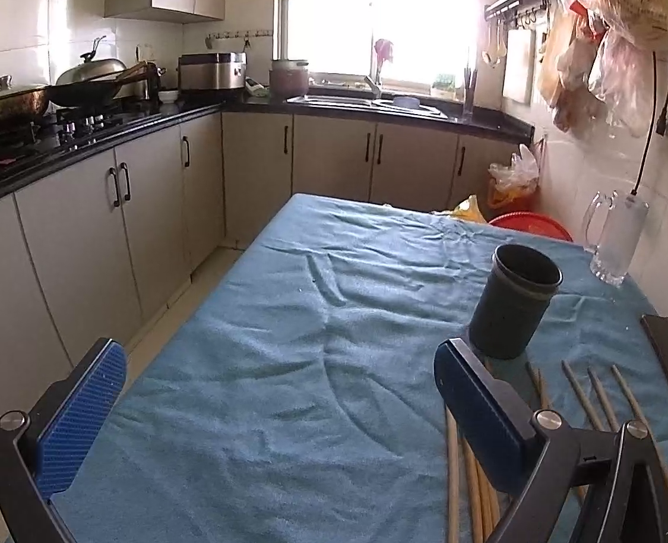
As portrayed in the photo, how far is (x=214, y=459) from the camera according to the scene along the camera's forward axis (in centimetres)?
24.0

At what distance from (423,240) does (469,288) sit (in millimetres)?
139

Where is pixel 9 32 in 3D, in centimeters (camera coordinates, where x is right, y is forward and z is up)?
(-115.2, 70.0, 85.3)

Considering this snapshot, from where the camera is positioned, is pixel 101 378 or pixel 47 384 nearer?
pixel 101 378

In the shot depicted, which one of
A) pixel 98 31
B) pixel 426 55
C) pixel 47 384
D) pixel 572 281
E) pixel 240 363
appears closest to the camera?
pixel 240 363

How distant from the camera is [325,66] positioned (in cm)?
197.6

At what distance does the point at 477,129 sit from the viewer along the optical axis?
140.9 centimetres

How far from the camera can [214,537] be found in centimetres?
18.7

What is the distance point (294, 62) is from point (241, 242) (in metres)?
1.022

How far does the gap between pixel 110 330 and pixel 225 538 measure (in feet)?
3.654

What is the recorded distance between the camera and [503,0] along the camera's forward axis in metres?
1.199

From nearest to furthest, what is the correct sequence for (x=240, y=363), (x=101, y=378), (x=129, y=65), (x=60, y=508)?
1. (x=101, y=378)
2. (x=60, y=508)
3. (x=240, y=363)
4. (x=129, y=65)

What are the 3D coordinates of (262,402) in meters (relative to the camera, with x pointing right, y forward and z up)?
(-0.058, 0.297, -0.114)

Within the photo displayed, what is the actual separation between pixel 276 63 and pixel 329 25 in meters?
0.472

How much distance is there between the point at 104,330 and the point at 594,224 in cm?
157.2

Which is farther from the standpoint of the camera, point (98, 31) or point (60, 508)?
point (98, 31)

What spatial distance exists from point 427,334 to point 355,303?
0.305ft

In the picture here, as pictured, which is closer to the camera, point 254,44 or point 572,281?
point 572,281

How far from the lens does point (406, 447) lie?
27.4cm

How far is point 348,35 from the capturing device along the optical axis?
1846 millimetres

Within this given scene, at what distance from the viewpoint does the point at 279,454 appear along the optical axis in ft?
0.835

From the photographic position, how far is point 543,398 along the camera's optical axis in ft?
1.029

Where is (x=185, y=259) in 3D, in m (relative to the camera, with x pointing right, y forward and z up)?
(-0.654, 1.524, 0.044)
